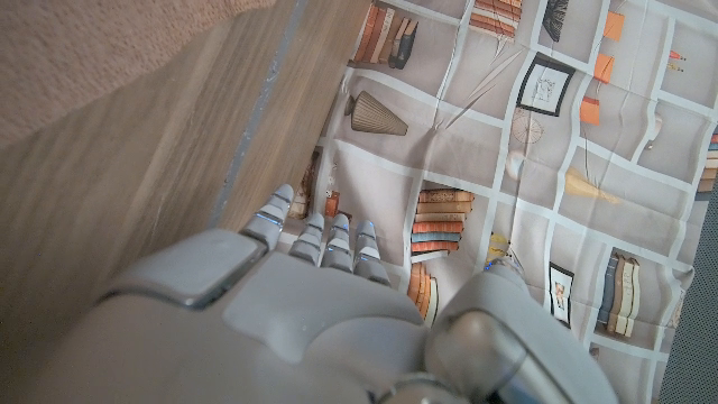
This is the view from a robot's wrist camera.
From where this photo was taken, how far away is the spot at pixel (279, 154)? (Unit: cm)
About 32.3 cm.
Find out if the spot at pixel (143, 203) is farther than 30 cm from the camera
No.
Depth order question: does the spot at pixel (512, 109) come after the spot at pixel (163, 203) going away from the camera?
Yes.
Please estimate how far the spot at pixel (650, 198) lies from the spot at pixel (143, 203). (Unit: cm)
About 85.3 cm.
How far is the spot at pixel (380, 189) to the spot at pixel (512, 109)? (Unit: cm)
About 32.5 cm.
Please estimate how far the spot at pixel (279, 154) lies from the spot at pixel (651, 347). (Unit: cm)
About 82.2 cm.
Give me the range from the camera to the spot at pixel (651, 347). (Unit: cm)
About 53.1 cm.
